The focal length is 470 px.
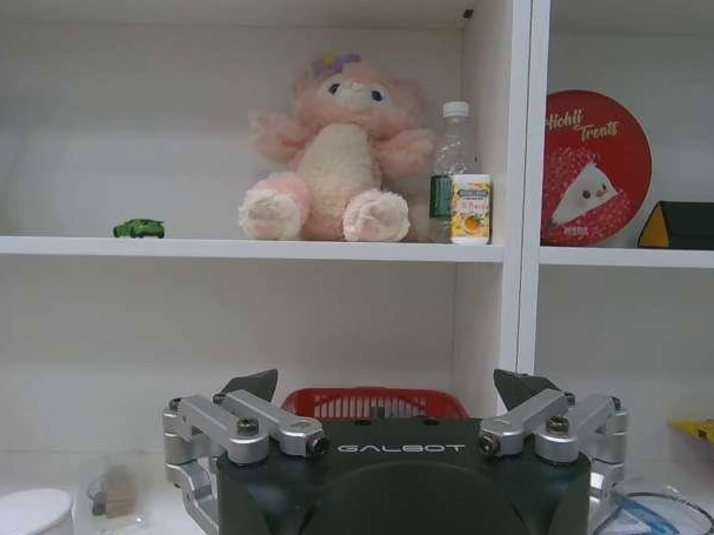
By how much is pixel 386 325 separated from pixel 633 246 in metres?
0.405

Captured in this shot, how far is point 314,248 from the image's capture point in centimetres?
48.4

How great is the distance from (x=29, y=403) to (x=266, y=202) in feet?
1.874

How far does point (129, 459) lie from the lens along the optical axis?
2.334 ft

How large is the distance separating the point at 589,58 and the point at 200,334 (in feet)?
2.441

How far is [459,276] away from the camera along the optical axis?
0.710 m

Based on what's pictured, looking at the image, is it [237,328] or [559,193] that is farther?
[237,328]

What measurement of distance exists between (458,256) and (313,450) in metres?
0.377

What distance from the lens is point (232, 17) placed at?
2.216 ft

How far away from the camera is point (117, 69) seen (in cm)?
71.2

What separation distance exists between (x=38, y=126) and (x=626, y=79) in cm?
91.3

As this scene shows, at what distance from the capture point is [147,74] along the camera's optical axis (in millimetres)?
712

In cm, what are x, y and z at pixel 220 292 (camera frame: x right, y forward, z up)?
(-21.5, 73.2, -3.9)

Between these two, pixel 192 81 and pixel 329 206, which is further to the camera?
pixel 192 81

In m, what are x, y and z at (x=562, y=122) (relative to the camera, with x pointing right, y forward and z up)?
(0.287, 0.641, 0.202)

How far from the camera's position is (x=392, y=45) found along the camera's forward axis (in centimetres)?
70.6

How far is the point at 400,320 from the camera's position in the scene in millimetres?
735

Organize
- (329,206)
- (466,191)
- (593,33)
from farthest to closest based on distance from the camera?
(593,33)
(329,206)
(466,191)

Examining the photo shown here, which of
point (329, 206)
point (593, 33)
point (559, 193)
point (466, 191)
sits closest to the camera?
point (466, 191)

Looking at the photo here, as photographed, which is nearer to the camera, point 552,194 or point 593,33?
point 552,194

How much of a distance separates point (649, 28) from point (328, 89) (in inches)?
19.37

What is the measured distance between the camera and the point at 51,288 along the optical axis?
28.81 inches

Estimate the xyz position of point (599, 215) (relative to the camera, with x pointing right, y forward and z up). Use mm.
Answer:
(341, 645, 73)
